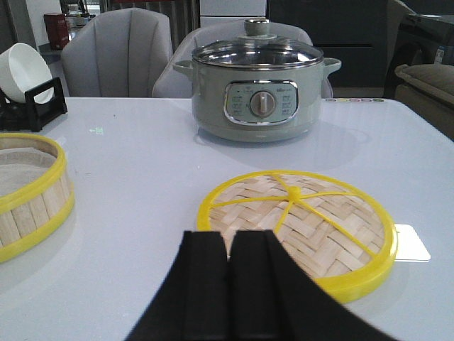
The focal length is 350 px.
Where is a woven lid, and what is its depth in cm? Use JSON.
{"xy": [338, 234], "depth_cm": 35.2}
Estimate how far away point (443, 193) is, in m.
0.480
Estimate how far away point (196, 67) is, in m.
0.600
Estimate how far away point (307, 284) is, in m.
0.084
